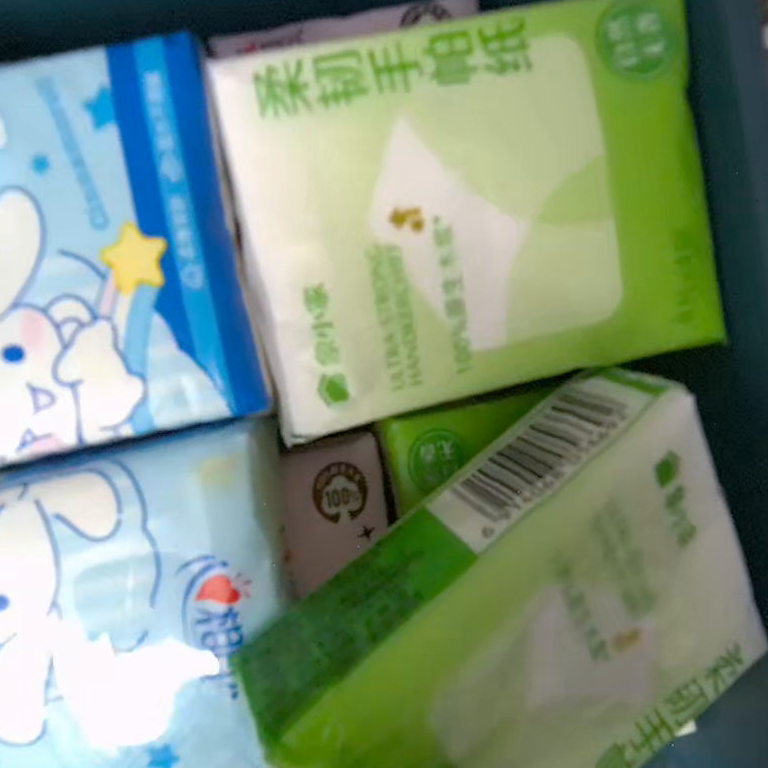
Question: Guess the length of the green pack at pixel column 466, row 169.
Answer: 7.0cm

